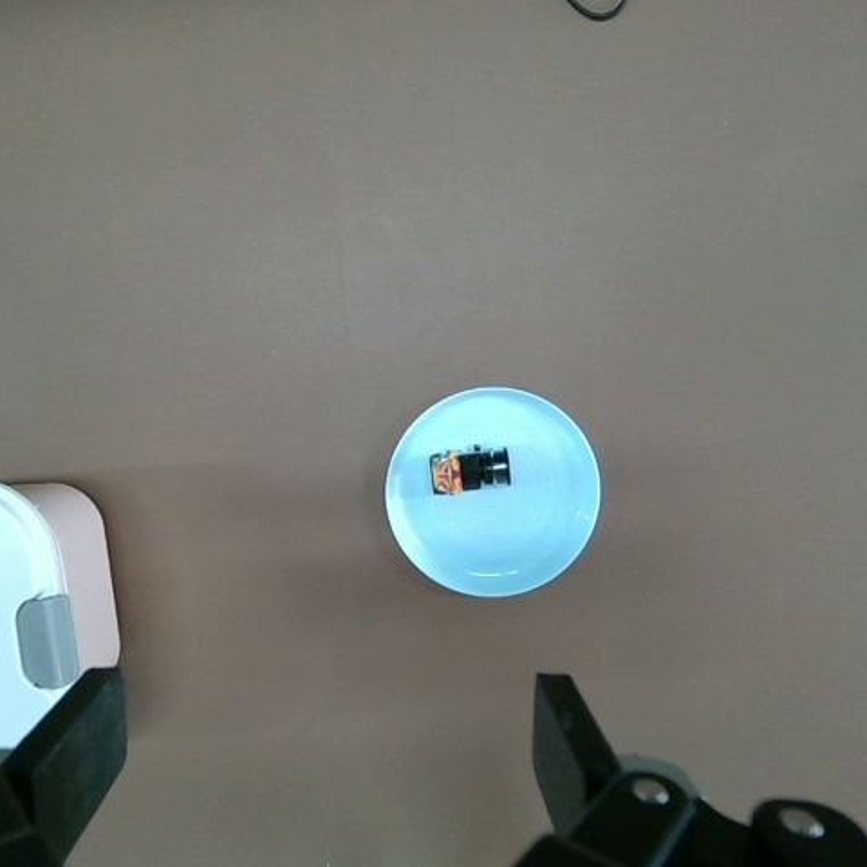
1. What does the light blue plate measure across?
Approximately 19 cm
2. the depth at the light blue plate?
Approximately 62 cm
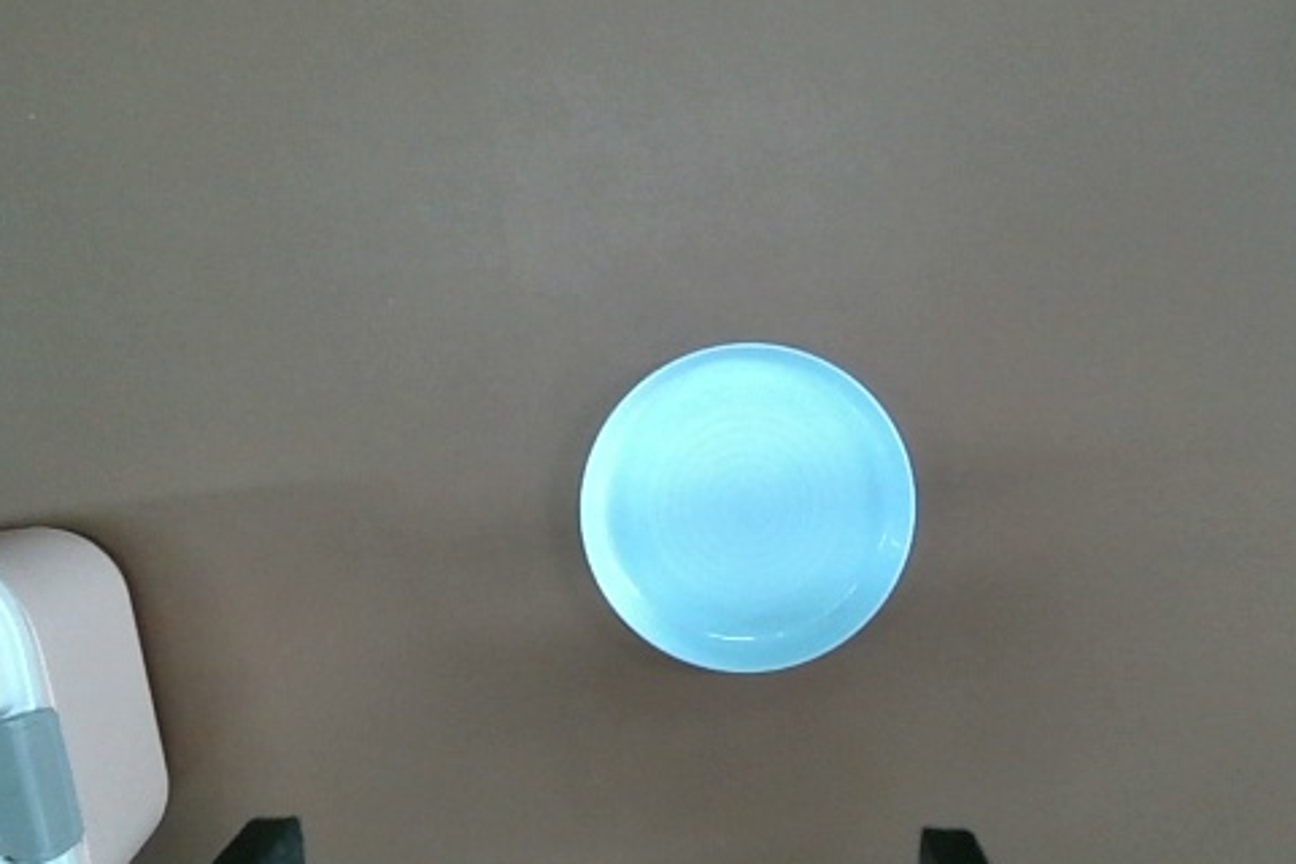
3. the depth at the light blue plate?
Approximately 59 cm
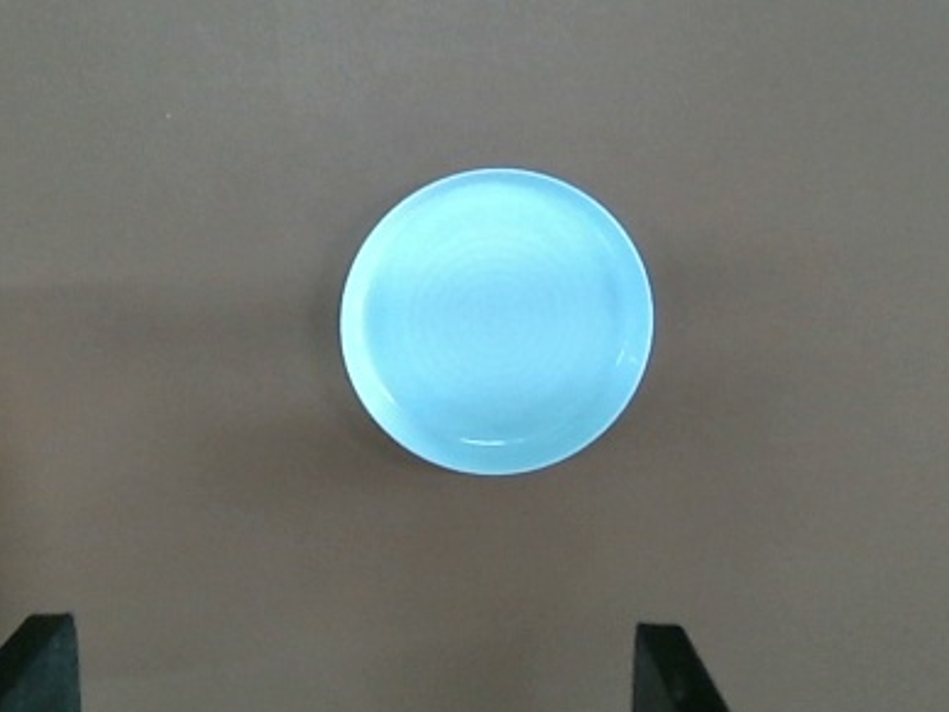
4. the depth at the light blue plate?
Approximately 57 cm
